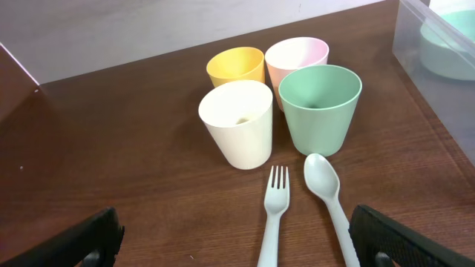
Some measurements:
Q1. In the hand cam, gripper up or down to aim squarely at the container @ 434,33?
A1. Up

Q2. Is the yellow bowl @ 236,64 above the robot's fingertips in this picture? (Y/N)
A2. Y

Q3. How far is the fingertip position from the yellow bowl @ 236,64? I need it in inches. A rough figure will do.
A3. Approx. 11 inches

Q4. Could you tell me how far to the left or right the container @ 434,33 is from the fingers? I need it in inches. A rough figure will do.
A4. Right by 8 inches

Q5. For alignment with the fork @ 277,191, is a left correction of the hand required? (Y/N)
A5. N

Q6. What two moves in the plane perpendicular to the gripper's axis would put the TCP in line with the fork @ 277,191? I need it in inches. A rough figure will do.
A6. Right by 2 inches; down by 4 inches

